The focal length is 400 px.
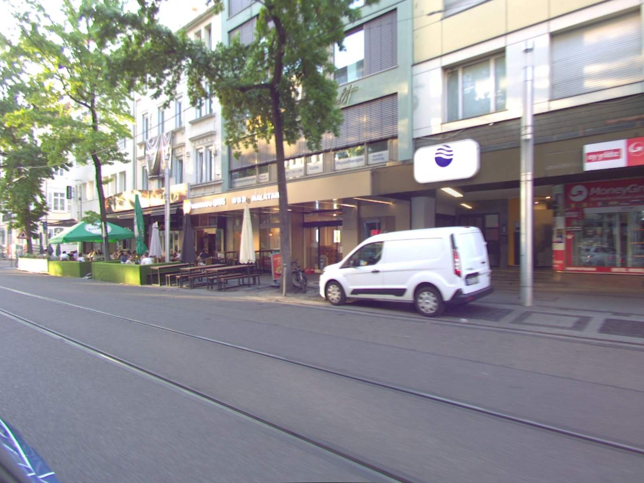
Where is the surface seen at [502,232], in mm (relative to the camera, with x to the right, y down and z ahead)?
(6876, -350, 15064)

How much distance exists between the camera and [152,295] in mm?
13320

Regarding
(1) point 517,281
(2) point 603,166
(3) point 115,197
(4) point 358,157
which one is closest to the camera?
(2) point 603,166

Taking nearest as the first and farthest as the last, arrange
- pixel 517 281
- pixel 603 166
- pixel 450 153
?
pixel 603 166 < pixel 450 153 < pixel 517 281

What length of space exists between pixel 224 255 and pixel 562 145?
56.2ft

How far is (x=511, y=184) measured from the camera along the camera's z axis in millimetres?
11561

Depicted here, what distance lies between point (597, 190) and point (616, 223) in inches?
39.6

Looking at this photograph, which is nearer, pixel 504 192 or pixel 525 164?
pixel 525 164

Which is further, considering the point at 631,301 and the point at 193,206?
the point at 193,206

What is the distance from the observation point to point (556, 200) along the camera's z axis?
11.5 metres

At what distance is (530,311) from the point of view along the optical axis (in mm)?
8304

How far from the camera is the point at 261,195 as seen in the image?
16323 mm

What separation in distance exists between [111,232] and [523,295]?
23.1m

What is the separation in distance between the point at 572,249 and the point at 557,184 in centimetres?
188

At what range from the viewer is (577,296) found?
984 cm

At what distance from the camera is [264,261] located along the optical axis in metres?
20.0

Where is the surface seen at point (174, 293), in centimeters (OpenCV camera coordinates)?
(-507, 174, 1399)

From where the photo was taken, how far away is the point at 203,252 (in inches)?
836

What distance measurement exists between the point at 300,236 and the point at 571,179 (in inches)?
453

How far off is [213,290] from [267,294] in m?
2.45

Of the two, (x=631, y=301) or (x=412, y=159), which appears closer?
(x=631, y=301)

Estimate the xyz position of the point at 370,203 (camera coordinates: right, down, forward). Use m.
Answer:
(1.93, -1.46, 15.76)

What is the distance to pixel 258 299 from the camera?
1186 centimetres
